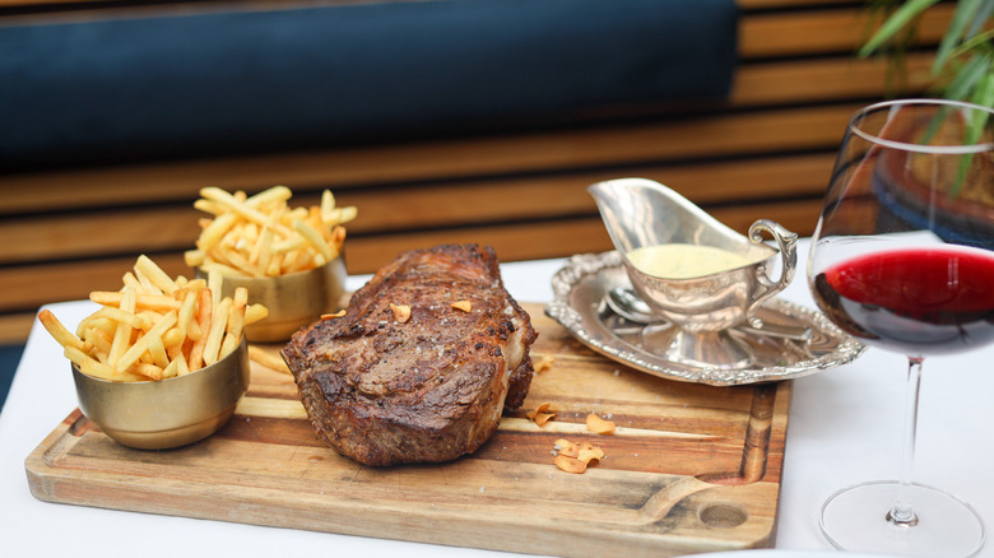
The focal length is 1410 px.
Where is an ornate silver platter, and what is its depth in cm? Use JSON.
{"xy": [627, 335], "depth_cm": 92.3}
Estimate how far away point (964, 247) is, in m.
0.68
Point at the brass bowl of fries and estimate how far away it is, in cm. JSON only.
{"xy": [166, 403], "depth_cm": 78.5}
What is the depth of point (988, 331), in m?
0.68
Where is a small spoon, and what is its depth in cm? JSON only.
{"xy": [649, 317], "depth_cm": 94.3}
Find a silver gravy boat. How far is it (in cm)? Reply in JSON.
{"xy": [692, 298], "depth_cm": 86.6}
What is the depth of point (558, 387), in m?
0.87
